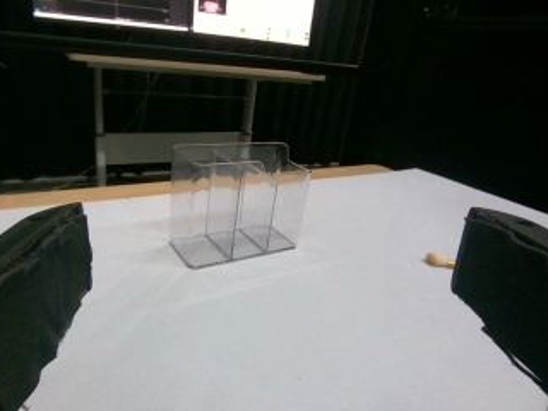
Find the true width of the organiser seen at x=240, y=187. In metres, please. Approximately 0.132 m.
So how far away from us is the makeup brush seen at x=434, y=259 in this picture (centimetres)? 40.1 cm from the camera.
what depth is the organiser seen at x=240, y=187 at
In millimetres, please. Looks like 334 mm.
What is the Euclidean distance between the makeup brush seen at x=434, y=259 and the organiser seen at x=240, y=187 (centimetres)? Approximately 23.4 cm.
